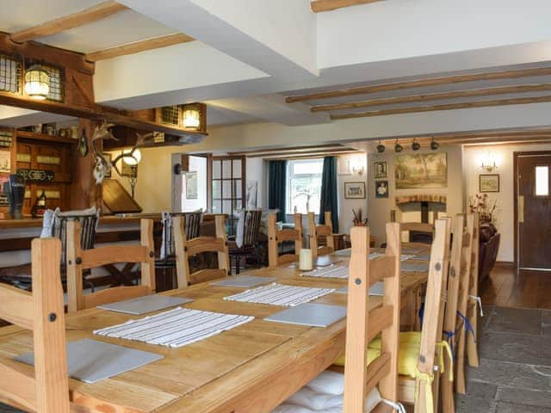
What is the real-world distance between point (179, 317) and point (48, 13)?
8.04 feet

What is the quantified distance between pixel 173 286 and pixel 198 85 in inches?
83.4

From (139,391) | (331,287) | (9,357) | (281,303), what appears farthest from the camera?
(331,287)

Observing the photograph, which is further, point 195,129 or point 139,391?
point 195,129

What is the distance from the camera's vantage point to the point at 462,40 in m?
2.88

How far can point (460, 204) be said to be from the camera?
870 centimetres

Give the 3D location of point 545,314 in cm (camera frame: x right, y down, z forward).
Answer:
(282, 113, 495)

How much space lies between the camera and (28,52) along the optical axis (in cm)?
369

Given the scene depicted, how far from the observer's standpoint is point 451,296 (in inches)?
96.0

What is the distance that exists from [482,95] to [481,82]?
443 millimetres

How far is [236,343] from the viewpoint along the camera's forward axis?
1.33 meters

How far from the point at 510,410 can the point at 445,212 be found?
6719mm

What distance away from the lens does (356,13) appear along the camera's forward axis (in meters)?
3.15

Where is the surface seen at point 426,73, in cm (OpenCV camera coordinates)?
(107, -94, 335)

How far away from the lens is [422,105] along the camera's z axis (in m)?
5.41

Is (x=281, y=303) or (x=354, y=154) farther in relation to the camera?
(x=354, y=154)

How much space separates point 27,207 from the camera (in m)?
6.54

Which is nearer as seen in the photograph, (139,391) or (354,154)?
(139,391)

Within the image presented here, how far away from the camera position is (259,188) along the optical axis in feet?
38.6

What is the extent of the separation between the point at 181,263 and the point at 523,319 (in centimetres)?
385

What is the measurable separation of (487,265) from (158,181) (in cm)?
525

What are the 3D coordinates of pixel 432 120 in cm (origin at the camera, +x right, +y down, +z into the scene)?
(187, -103, 564)

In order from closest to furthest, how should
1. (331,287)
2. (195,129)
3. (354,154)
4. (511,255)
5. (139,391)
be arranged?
(139,391), (331,287), (195,129), (511,255), (354,154)
